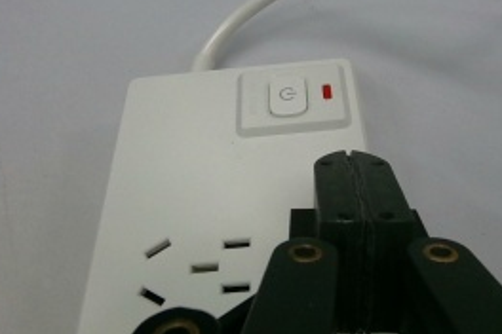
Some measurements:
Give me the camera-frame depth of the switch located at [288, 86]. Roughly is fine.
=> Approximately 0.15 m.
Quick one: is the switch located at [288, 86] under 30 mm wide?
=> Yes
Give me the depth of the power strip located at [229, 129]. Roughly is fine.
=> Estimated at 0.14 m.
